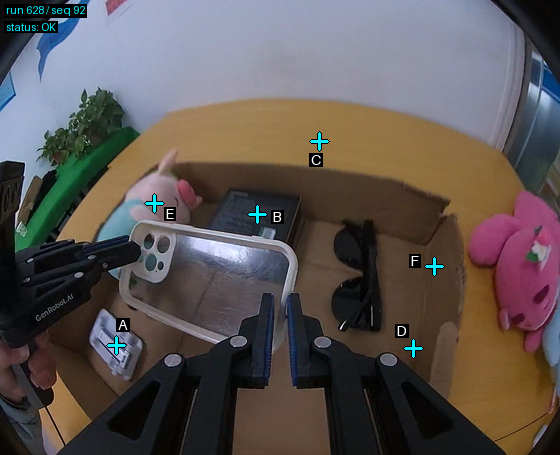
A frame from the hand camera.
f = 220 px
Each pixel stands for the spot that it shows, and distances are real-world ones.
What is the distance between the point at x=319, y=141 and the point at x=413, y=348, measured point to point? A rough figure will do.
Approx. 0.41 m
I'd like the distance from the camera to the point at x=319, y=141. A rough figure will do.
Approx. 0.42 m
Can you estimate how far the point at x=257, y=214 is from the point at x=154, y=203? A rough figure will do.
Approx. 0.13 m
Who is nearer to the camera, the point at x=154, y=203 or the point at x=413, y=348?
The point at x=413, y=348
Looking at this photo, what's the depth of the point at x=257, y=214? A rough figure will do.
Approx. 0.25 m
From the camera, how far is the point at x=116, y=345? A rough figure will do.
Approx. 0.19 m
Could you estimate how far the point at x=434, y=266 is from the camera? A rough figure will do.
Approx. 0.20 m
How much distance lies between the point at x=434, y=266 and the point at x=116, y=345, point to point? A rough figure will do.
Approx. 0.40 m
